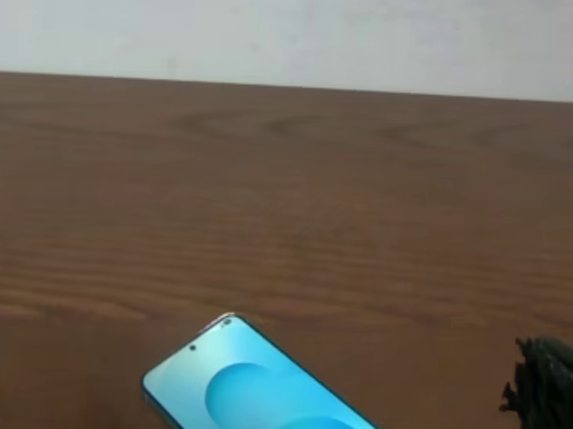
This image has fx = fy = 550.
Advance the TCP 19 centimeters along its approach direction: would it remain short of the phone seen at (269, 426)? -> Nope.
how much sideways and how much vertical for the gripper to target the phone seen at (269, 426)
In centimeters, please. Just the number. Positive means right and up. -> [+0.9, -14.8]
